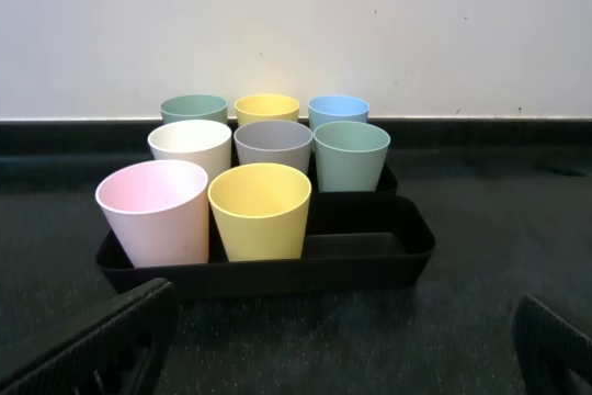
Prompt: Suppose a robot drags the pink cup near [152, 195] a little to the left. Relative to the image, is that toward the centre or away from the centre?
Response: away from the centre

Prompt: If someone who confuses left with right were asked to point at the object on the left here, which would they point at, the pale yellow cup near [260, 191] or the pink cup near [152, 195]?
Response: the pale yellow cup

